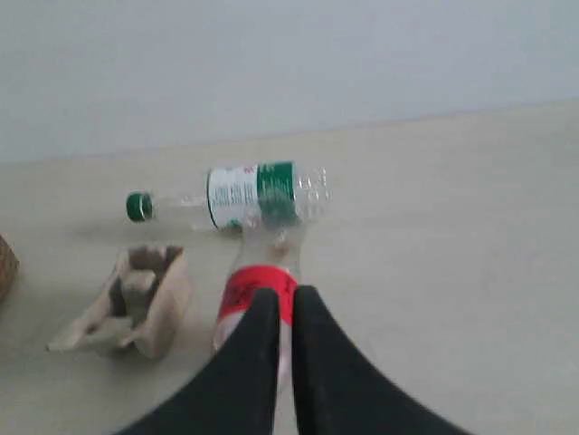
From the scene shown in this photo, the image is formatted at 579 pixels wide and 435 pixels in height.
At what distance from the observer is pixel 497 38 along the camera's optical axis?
58.4cm

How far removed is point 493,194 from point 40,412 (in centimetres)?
46.7

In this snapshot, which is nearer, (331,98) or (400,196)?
(400,196)

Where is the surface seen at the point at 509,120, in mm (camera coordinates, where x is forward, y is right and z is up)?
(634, 312, 111)

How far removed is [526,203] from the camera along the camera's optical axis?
46.4 cm

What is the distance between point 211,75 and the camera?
63.1 centimetres

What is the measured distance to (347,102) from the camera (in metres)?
0.644

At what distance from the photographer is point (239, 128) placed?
677 millimetres

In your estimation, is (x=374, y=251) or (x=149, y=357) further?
(x=374, y=251)

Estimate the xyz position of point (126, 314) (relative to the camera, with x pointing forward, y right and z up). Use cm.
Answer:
(37.9, -13.7, -9.7)

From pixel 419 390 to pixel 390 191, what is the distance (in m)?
0.261

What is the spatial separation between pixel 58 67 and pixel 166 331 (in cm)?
45.5

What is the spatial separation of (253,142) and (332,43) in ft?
0.631

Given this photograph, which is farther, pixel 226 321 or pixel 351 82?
pixel 351 82

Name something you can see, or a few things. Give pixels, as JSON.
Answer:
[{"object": "red-labelled bottle", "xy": [246, 290]}]

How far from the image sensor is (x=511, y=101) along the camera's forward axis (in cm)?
62.9

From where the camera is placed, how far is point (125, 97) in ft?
2.158

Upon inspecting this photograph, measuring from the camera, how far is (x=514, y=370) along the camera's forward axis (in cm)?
31.1
